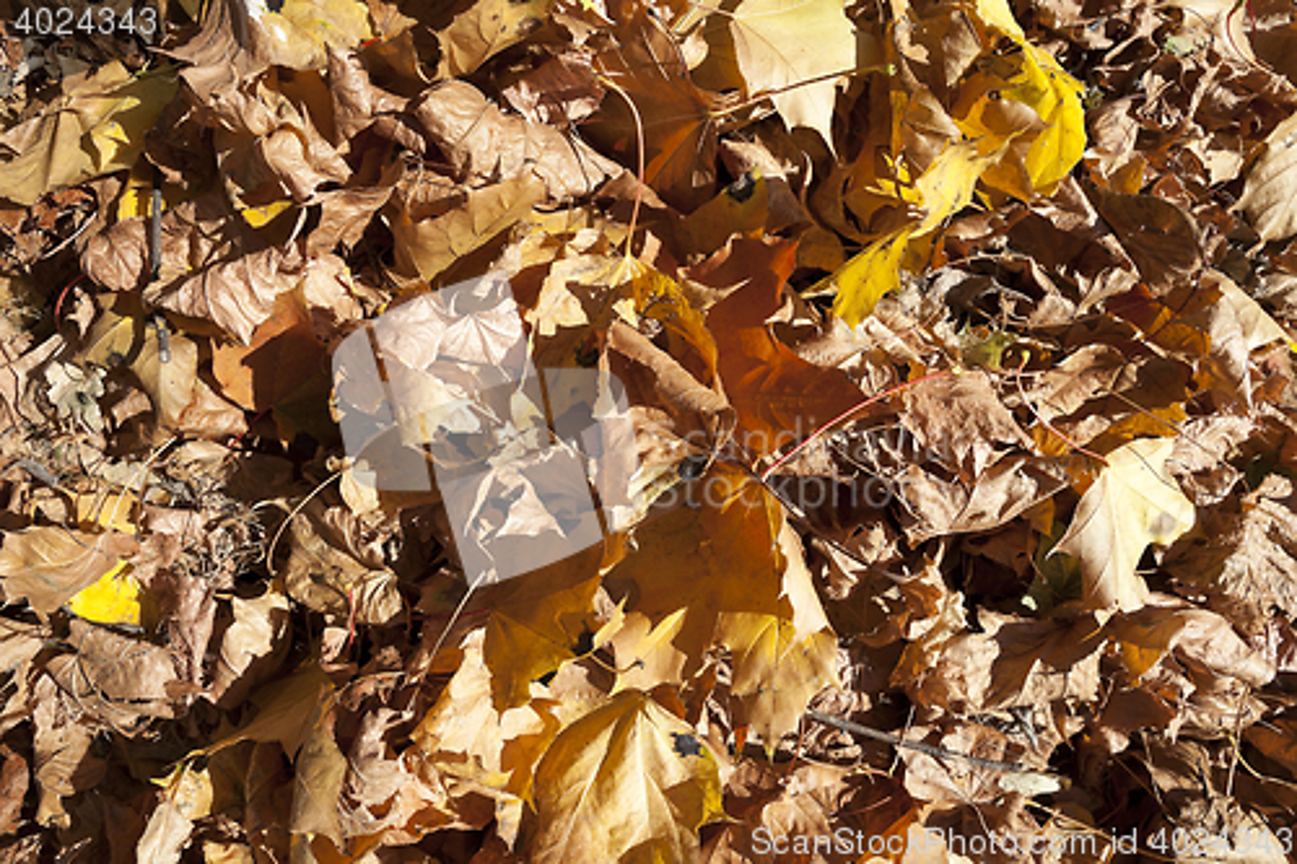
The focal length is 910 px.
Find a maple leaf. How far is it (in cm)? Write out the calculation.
Location: (1127, 522)
Opposite edges: (1093, 608), (1158, 439)
Size in the image = sqrt((1158 - 1093)^2 + (608 - 439)^2) = 181 px
Real size: about 10.6 cm
Depth = focal length * real size / size in the image = 910 * 10.6 / 181 = 53.3 cm
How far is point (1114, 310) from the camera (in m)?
0.553
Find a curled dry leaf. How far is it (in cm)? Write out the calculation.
Location: (198, 265)
Opposite edges: (86, 247), (294, 281)
Size in the image = sqrt((294 - 86)^2 + (281 - 247)^2) = 211 px
Real size: about 11.3 cm
Depth = focal length * real size / size in the image = 910 * 11.3 / 211 = 48.7 cm
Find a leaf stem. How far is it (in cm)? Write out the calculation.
Location: (852, 413)
Opposite edges: (761, 473), (953, 369)
Size in the image = sqrt((953 - 761)^2 + (473 - 369)^2) = 218 px
Real size: about 10.9 cm
Depth = focal length * real size / size in the image = 910 * 10.9 / 218 = 45.5 cm
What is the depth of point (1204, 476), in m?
0.574
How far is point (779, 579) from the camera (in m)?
0.442
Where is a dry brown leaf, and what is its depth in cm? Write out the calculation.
Location: (722, 598)
Opposite edges: (660, 499), (800, 714)
Size in the image = sqrt((800 - 660)^2 + (714 - 499)^2) = 257 px
Real size: about 13.2 cm
Depth = focal length * real size / size in the image = 910 * 13.2 / 257 = 46.7 cm
